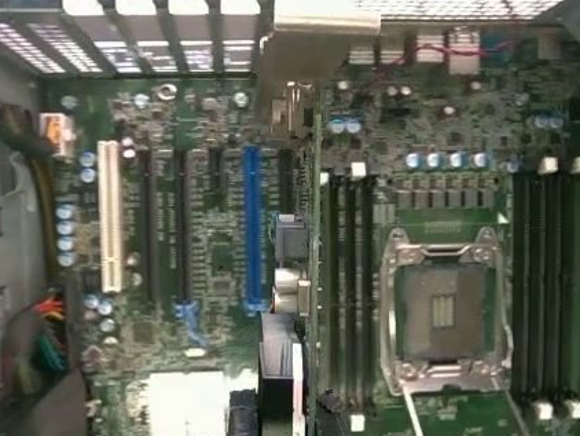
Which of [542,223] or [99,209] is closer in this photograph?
[99,209]

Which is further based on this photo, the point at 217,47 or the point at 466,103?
the point at 466,103

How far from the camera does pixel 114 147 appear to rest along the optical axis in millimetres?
297

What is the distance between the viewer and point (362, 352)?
32.3cm

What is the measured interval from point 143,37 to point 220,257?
0.423 ft

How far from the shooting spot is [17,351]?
0.24 meters

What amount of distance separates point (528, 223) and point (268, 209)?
15.7 cm

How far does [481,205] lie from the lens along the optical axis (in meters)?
0.33

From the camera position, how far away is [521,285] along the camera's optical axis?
13.14 inches

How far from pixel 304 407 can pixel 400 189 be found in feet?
0.70

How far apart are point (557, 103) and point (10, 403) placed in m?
0.34

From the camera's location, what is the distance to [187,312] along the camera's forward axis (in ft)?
1.01

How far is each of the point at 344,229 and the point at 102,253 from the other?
14.1 cm

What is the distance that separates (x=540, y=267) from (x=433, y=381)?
96mm

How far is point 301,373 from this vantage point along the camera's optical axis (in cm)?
13.0

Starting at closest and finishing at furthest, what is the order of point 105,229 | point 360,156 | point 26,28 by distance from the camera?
point 26,28, point 105,229, point 360,156

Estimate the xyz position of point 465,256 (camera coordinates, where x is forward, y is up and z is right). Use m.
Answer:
(0.330, -0.023, 0.105)

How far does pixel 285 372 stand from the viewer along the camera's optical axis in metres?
0.13

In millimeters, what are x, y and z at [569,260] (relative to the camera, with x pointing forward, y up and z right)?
(336, -26, 170)

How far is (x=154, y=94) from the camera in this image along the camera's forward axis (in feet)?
1.02

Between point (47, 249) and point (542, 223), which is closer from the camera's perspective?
point (47, 249)

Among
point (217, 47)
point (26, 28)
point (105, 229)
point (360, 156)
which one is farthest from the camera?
point (360, 156)

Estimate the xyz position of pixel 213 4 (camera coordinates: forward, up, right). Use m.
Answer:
(0.212, 0.083, -0.030)
